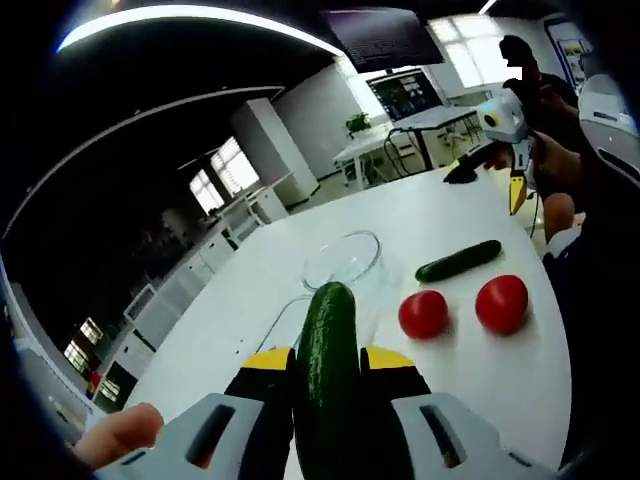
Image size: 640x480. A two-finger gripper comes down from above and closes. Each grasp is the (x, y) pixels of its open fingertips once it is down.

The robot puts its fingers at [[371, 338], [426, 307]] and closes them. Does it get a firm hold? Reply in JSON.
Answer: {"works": false, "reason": "finger_hits_object"}

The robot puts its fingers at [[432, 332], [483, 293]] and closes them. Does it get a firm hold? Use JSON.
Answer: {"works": false, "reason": "finger_hits_object"}

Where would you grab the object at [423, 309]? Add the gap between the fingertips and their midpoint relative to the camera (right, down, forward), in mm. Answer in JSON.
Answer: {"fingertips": [[397, 335], [449, 297]], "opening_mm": 86, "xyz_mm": [128, 96, 244]}

